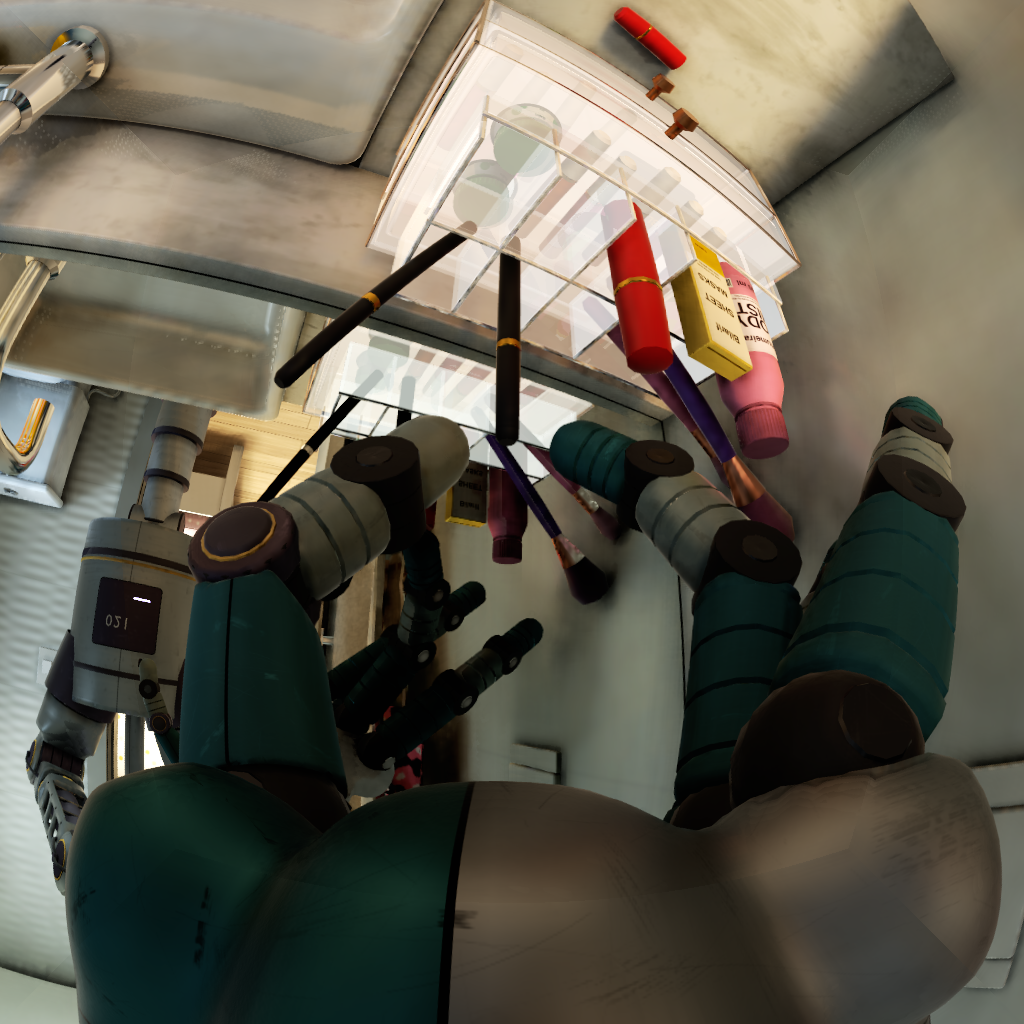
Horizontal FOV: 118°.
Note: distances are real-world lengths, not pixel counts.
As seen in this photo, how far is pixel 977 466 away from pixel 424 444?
26.5 centimetres

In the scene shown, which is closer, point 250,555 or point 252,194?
point 250,555

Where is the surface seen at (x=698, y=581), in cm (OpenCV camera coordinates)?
(5.7, 2.1, 14.4)

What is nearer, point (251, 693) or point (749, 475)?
point (251, 693)

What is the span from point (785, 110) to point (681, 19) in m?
0.10

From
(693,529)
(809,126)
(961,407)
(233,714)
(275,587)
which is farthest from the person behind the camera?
(809,126)

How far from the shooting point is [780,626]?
4.22 inches

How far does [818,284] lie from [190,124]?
0.44 metres

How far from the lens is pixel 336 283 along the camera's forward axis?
0.25 metres

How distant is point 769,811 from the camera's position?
0.04 m

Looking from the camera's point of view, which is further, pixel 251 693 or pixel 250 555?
pixel 250 555

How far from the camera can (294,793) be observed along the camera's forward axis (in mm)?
74

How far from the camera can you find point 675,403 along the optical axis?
0.953ft

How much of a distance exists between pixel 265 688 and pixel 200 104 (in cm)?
35.9

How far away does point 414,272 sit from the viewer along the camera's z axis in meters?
0.20

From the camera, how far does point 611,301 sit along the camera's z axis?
0.746 ft

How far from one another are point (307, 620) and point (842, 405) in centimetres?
29.8

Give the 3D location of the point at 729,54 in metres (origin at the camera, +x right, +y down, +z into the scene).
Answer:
(0.134, -0.281, 0.192)

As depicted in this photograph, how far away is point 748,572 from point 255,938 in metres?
0.13

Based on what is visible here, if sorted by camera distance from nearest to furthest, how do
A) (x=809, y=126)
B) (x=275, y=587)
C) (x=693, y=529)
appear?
(x=275, y=587), (x=693, y=529), (x=809, y=126)

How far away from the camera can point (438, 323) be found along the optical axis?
0.28 metres

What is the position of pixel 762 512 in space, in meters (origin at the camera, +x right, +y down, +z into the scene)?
(0.141, 0.000, 0.257)

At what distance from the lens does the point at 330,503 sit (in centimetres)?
14.3
